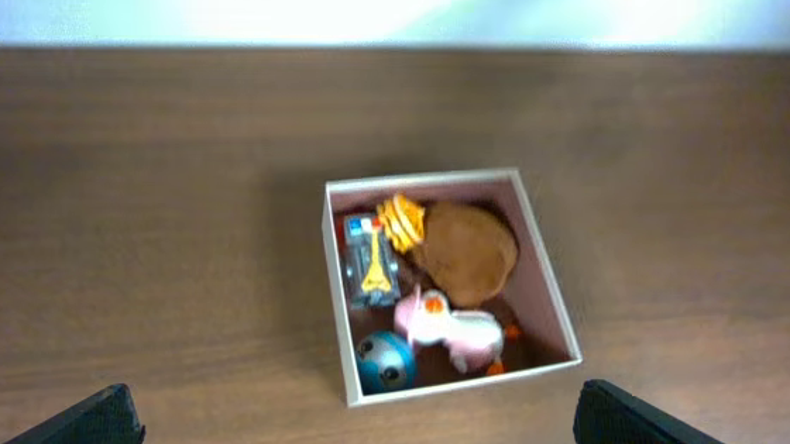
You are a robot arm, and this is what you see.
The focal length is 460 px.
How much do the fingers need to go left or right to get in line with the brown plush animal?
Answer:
right: 96 mm
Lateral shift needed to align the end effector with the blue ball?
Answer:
right: 19 mm
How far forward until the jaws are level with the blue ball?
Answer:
240 mm
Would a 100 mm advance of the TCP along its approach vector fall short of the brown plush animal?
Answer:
yes
